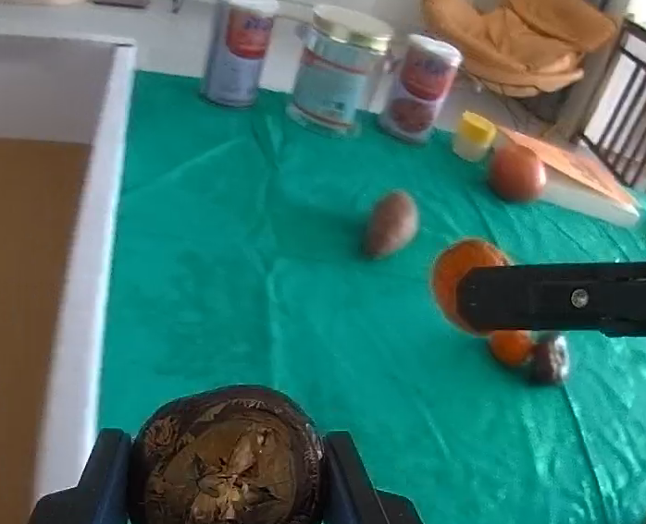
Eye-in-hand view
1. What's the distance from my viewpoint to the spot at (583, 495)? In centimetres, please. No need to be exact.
34 cm
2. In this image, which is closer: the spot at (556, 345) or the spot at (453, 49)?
The spot at (556, 345)
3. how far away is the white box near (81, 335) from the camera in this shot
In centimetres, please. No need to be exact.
19 cm
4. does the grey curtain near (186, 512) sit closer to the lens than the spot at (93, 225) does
No grey curtain visible
